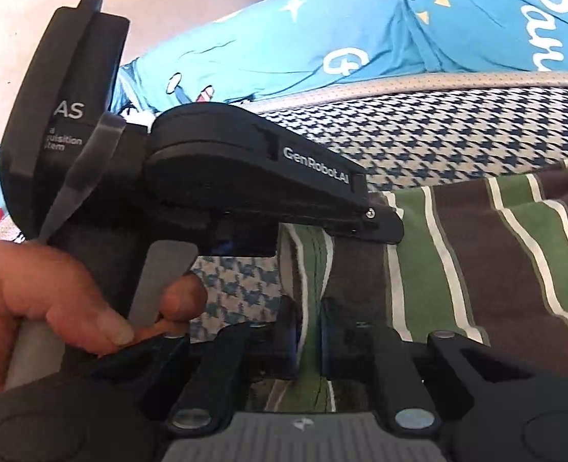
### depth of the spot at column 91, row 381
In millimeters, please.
63mm.

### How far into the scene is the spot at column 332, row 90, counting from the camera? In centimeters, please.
52.1cm.

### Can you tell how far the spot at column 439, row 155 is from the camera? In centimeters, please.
31.1cm.

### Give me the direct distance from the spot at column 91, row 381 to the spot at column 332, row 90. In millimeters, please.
524mm.

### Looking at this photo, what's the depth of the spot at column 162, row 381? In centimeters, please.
7.2cm.

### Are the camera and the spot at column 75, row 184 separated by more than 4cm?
Yes.

